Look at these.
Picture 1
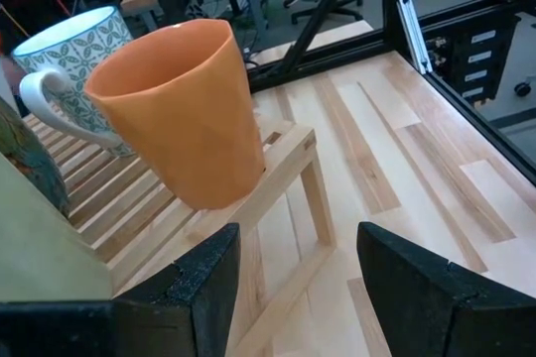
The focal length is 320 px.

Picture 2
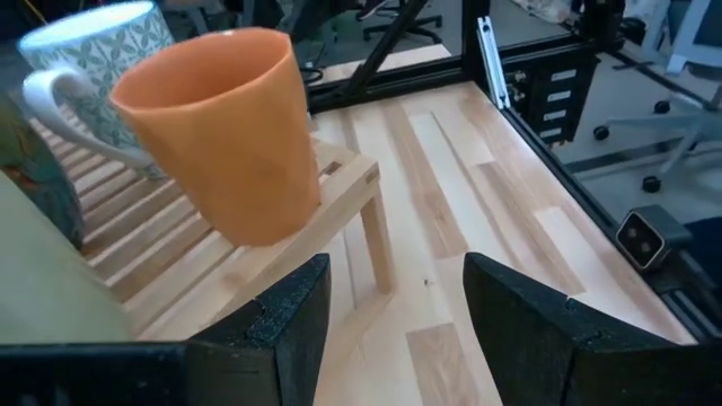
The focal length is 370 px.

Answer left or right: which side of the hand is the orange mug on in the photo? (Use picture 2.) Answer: left
